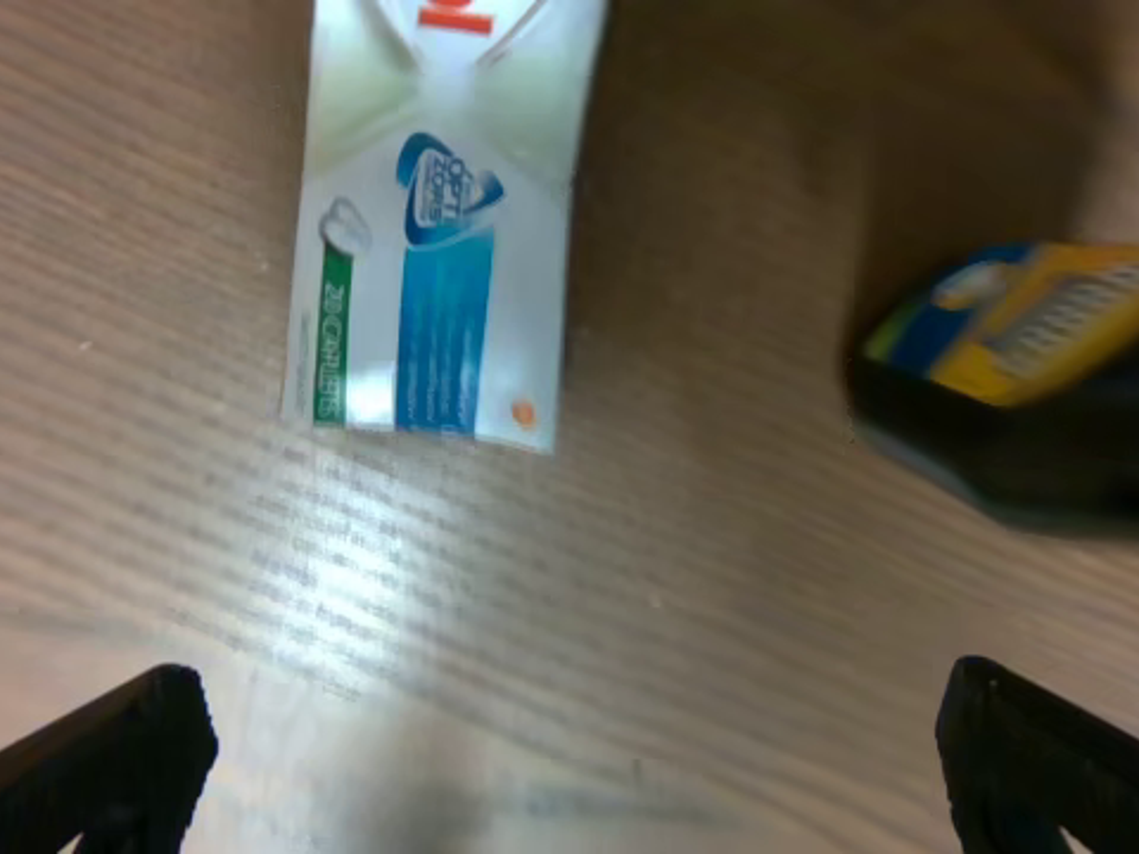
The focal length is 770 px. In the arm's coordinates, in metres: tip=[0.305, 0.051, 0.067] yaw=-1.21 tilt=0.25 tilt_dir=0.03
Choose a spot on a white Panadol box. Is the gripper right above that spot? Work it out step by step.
White Panadol box: at (447, 84)
Where the gripper would land: (522, 499)
Error right in the image ≈ -0.014 m
Error up in the image ≈ 0.080 m
Image right, in the arm's axes = (cos(yaw), sin(yaw)) = (cos(-1.21), sin(-1.21)) = (0.353, -0.936)
Image up, in the arm's axes = (-sin(yaw), cos(yaw)) = (0.936, 0.353)
Move = error right × image right + error up × image up = -0.014 × (0.353, -0.936) + 0.080 × (0.936, 0.353) = (0.070, 0.041) m
Goal = tip + move = (0.305, 0.051) + (0.070, 0.041) = (0.375, 0.092) m
Distance to move = √(0.070² + 0.041²) = 0.081 m
Lined up (within 0.02 m)? 0.081 ≥ 0.02, so no
